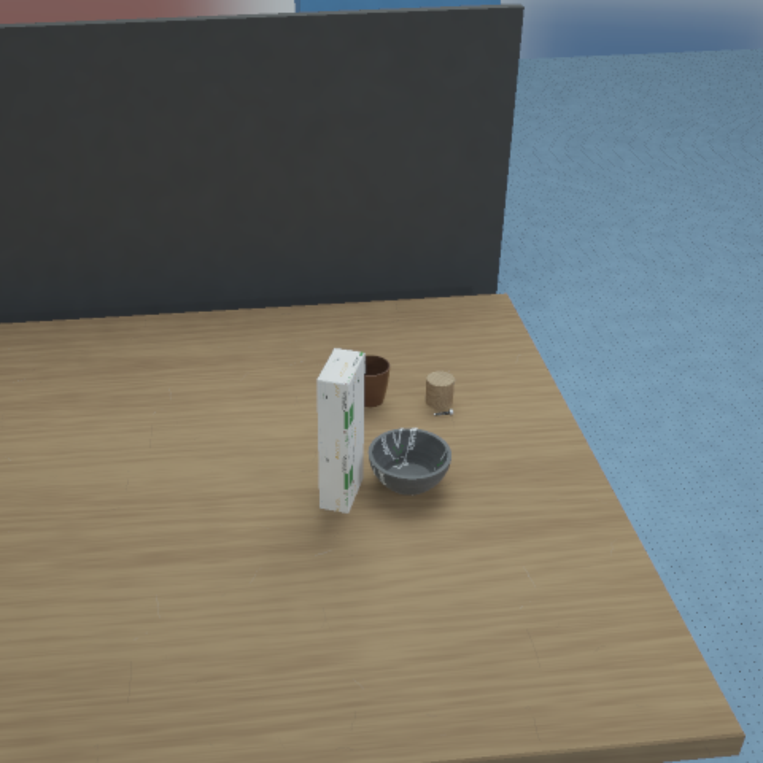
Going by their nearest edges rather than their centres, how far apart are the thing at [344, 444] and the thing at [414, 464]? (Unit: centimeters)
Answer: Approx. 0.5 centimetres
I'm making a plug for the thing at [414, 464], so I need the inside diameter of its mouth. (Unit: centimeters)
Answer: Approx. 8.3 centimetres
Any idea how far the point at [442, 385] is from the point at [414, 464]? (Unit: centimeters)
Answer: Approx. 12.9 centimetres
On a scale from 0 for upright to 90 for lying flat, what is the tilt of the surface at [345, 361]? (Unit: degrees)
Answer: Approx. 90 degrees
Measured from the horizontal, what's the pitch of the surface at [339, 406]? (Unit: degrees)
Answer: Approx. 90 degrees
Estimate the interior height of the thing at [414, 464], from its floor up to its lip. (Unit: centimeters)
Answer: Approx. 3.5 centimetres
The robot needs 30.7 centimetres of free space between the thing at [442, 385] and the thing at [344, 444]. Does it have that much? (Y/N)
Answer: N
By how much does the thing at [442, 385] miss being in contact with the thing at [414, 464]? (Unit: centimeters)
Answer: Approx. 10.1 centimetres
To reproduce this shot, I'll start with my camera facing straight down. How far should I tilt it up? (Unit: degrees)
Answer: Approx. 57 degrees
